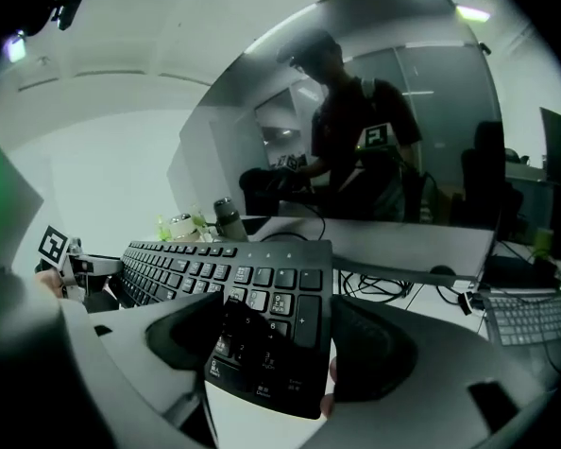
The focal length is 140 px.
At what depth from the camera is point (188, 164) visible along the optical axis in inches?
16.36

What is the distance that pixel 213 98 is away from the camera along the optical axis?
0.216 meters

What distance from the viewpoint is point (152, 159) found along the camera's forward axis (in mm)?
1466

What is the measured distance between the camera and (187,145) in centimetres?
35.2

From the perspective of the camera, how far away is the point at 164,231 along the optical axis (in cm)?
86.1
